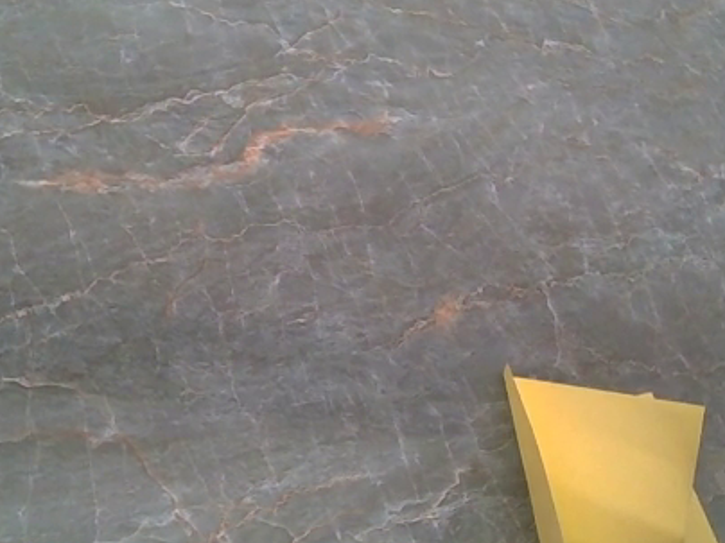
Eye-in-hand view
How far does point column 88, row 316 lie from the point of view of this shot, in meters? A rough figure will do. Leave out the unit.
0.25
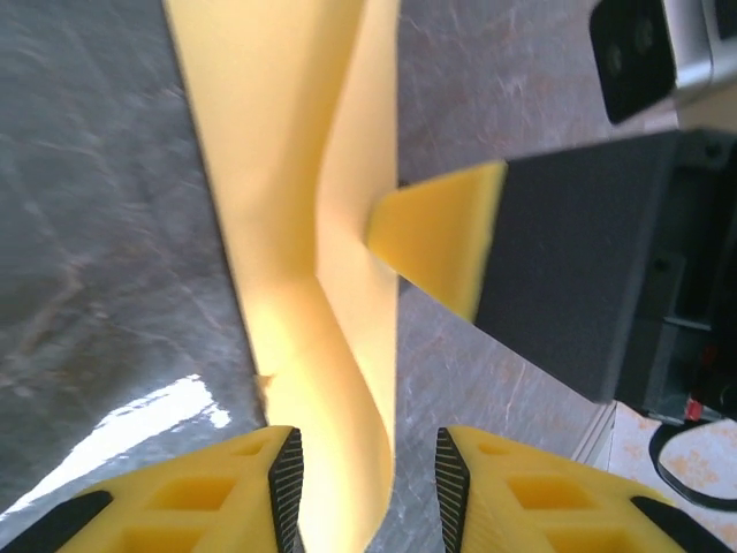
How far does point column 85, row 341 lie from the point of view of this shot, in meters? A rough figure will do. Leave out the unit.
0.09
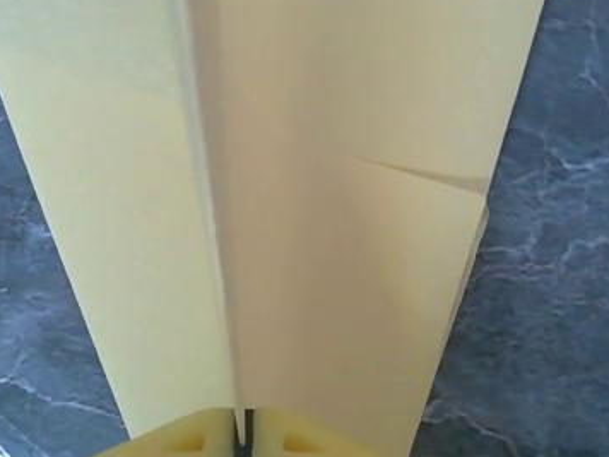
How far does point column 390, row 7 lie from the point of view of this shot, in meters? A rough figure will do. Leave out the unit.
0.11
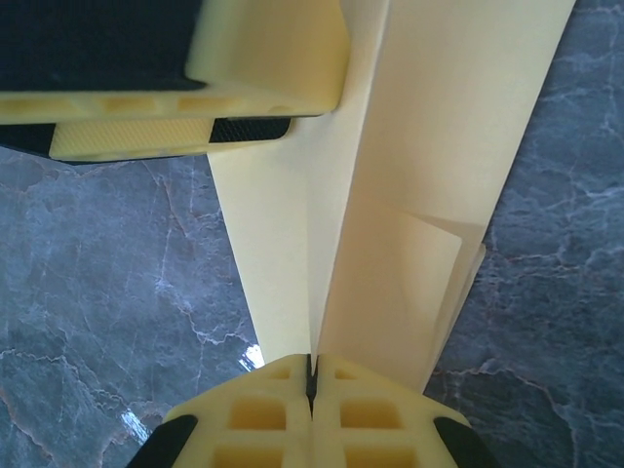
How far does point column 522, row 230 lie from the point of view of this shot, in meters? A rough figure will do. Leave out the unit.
0.08
